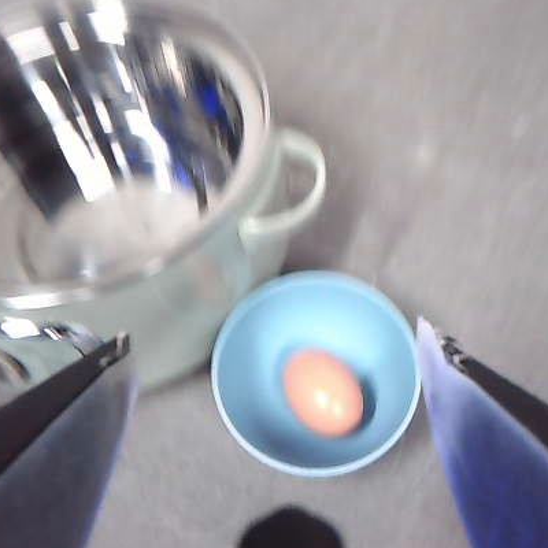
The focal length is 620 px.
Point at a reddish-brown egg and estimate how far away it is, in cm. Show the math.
Pixel: (324, 392)
Edges: (290, 359), (358, 427)
Apparent size = sqrt((358 - 290)**2 + (427 - 359)**2) = 96 px
True size ~ 5.7 cm
Depth = focal length * true size / apparent size = 620 * 5.7 / 96 = 36.8 cm
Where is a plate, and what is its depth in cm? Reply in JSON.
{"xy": [244, 377], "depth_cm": 37.9}
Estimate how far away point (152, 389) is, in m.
0.407
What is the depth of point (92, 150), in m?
0.460
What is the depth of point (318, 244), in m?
0.463
